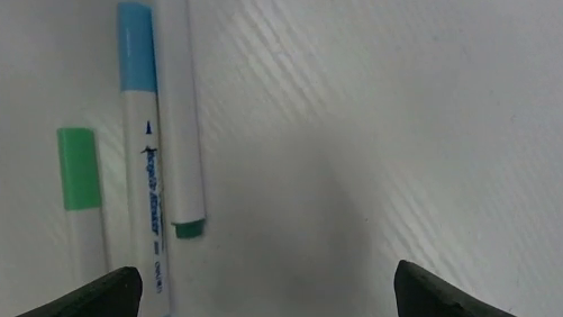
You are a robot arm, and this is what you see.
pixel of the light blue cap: (x=136, y=45)
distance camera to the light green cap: 17 cm.
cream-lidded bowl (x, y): Can't see any cream-lidded bowl.
